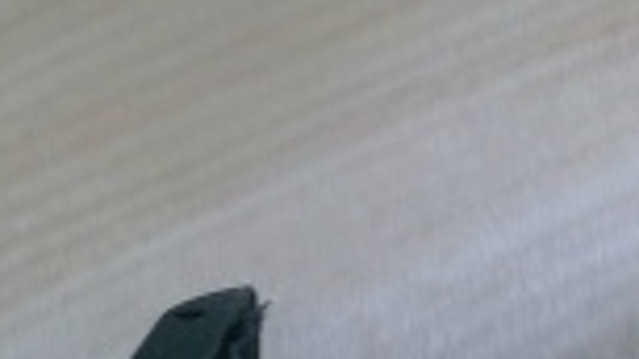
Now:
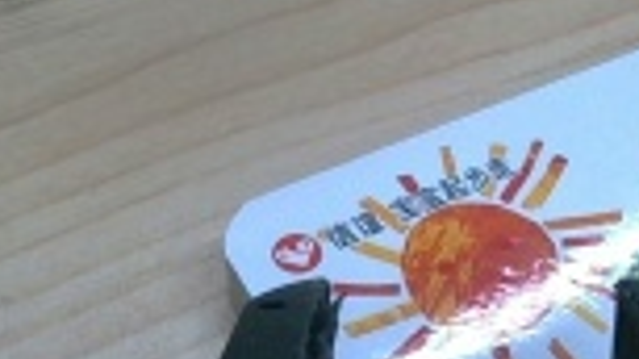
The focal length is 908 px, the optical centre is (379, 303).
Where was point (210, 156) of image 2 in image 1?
out of view
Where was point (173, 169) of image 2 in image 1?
out of view
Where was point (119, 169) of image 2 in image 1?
out of view
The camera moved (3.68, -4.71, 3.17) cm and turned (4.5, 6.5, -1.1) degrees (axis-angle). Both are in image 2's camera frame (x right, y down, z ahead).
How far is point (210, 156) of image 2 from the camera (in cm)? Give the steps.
In image 1: out of view, so can't triangulate
Estimated depth ≈ 14.6 cm
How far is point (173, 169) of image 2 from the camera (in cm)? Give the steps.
In image 1: out of view, so can't triangulate
Estimated depth ≈ 14.4 cm
